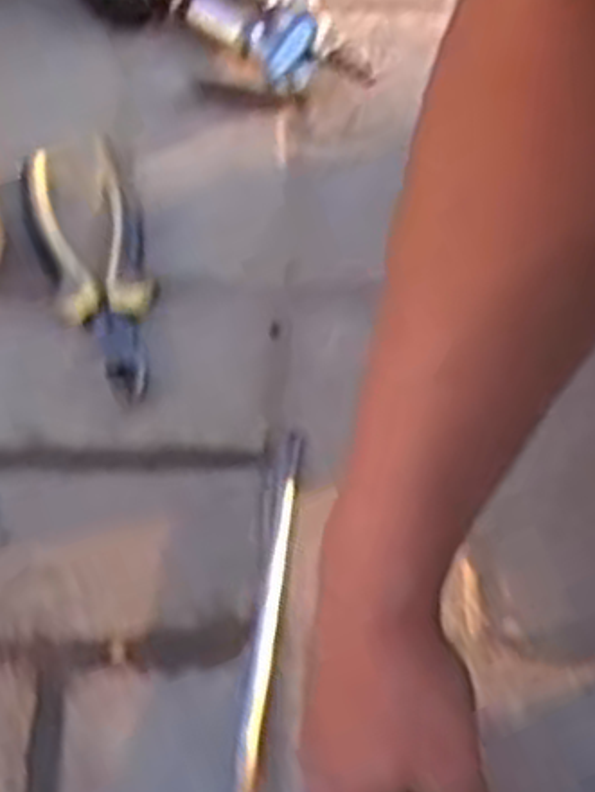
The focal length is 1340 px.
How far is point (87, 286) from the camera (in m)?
0.683
